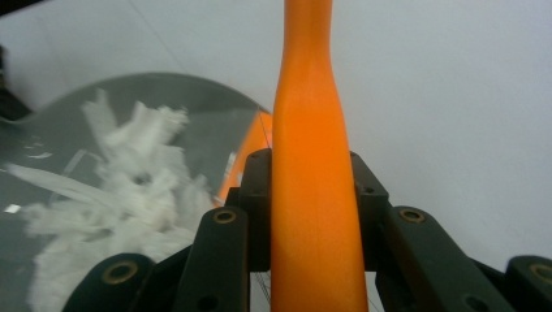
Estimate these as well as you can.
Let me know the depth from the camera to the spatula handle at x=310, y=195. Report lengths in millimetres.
Around 76mm.
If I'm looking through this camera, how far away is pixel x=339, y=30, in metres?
Pixel x=339, y=30 sits about 0.250m away.
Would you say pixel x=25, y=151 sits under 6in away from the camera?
nope
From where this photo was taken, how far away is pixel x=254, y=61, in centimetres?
Roughly 24.1cm from the viewpoint.
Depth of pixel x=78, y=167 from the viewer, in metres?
About 0.199m from the camera.
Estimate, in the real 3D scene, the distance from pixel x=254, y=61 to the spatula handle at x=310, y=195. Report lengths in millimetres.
Roughly 191mm.
